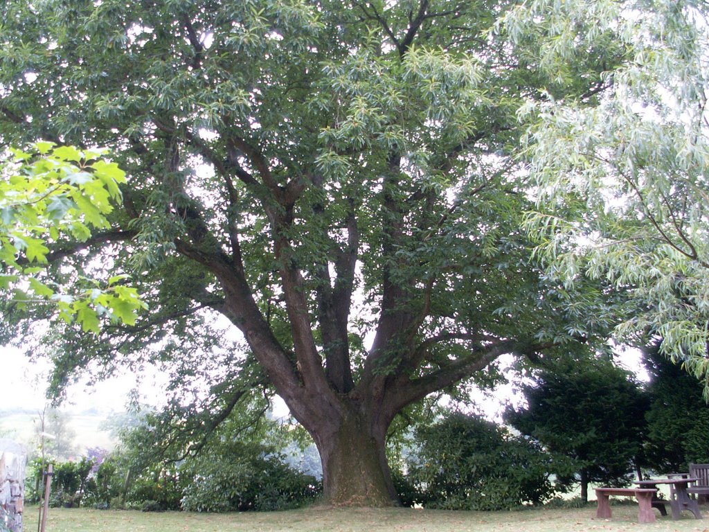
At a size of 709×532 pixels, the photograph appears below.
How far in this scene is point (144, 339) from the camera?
1246cm

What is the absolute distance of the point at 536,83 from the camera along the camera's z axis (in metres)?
9.47

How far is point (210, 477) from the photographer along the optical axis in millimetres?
12234

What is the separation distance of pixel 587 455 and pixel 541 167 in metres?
7.29

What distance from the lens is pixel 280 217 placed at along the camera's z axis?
948 cm

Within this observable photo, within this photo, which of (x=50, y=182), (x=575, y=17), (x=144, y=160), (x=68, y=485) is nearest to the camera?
(x=50, y=182)

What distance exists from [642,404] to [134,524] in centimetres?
907

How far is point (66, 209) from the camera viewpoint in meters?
2.71

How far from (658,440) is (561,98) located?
6172mm

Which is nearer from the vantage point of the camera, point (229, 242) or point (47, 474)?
point (47, 474)

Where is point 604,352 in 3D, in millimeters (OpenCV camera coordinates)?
(3708, 1291, 9000)

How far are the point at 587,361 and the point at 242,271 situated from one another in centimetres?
647

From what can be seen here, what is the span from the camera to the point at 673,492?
8.20 metres

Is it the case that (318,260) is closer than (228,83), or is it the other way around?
(228,83)

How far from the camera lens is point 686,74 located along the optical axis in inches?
193

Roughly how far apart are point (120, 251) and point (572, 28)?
27.6 ft

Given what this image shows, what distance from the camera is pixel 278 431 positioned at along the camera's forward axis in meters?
14.2

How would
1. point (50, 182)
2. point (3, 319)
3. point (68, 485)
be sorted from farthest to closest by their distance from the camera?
point (68, 485)
point (3, 319)
point (50, 182)

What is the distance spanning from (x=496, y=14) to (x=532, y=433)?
293 inches

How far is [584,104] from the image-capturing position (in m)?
8.55

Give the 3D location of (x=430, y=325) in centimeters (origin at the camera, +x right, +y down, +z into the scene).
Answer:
(140, 109, 1116)

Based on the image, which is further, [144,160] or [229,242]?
[229,242]

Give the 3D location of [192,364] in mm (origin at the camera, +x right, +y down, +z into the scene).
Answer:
(-3544, 2163, 13281)
